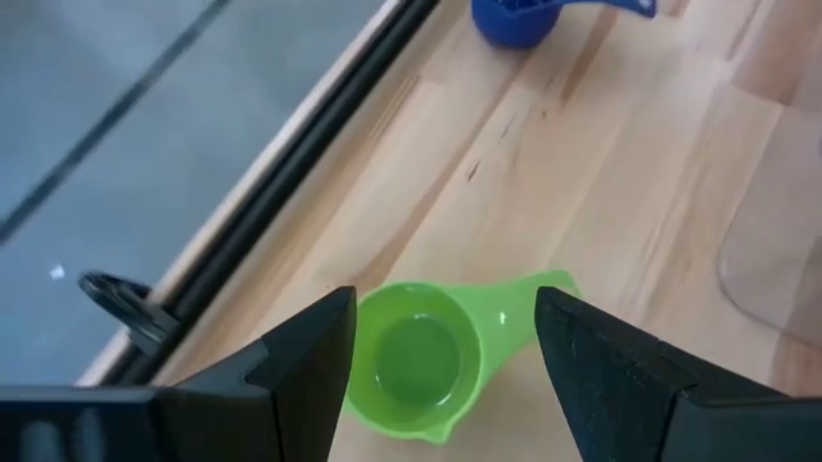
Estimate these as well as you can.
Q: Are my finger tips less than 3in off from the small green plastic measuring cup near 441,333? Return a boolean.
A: False
